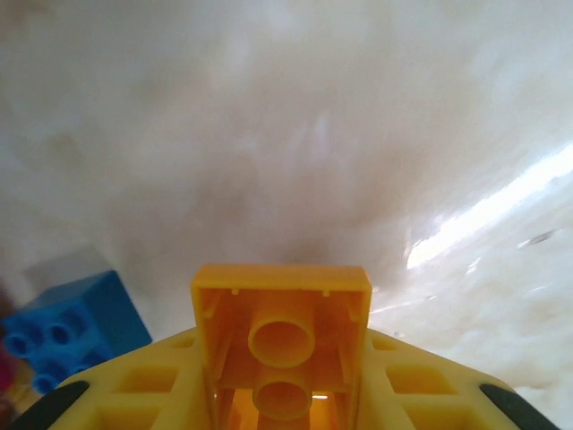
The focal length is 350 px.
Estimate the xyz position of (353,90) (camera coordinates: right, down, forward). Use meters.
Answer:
(0.019, -0.034, 0.092)

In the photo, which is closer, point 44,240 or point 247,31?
point 247,31

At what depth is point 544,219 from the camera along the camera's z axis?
96 mm

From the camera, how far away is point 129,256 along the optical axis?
0.390 ft

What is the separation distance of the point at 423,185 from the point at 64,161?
10.9 cm

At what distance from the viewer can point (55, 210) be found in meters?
0.117

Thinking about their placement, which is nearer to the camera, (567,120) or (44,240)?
(567,120)

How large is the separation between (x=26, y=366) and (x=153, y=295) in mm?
54

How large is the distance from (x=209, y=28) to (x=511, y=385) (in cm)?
14.4

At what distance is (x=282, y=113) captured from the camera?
97 millimetres

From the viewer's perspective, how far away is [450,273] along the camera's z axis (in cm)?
10.5

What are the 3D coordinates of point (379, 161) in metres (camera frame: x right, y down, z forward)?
(0.027, -0.016, 0.097)

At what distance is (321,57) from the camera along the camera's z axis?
9.1 cm

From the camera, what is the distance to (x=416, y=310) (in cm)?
11.1

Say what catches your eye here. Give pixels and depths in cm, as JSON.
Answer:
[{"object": "yellow lego", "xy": [282, 313], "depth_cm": 6.5}]

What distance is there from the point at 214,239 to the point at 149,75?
5.1 centimetres

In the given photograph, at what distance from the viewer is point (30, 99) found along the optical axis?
0.105 meters
